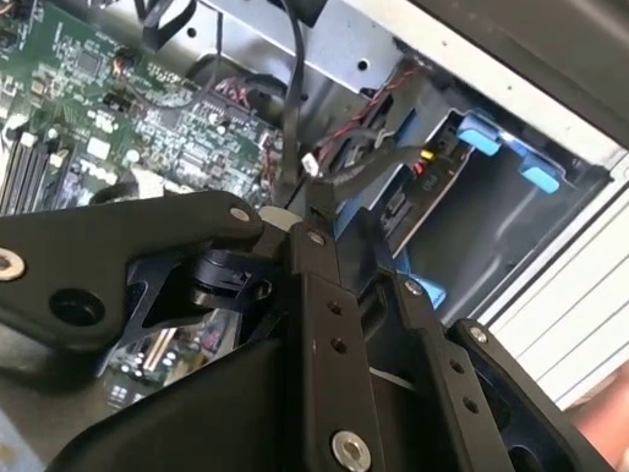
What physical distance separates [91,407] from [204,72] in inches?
11.27

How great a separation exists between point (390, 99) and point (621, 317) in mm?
333

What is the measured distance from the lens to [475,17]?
15.3cm

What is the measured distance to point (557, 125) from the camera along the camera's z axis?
6.75 inches

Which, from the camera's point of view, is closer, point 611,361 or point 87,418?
point 87,418

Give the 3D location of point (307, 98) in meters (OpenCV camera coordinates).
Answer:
(-0.005, -0.093, 0.328)

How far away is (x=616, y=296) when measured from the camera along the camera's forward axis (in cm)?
42.6

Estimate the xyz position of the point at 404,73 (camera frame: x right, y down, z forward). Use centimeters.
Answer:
(4.4, -7.9, 23.6)

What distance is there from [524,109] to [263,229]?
109 mm

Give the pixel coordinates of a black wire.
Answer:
(297, 93)

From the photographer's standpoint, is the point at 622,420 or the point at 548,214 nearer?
the point at 548,214

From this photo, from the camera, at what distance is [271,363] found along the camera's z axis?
0.082 metres

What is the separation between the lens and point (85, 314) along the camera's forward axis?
7.0 centimetres

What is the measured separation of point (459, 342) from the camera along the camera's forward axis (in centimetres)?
11.1

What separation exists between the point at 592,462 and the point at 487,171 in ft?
0.685

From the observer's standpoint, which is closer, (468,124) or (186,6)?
(468,124)

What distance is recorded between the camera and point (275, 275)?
0.112m

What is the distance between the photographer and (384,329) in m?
0.112
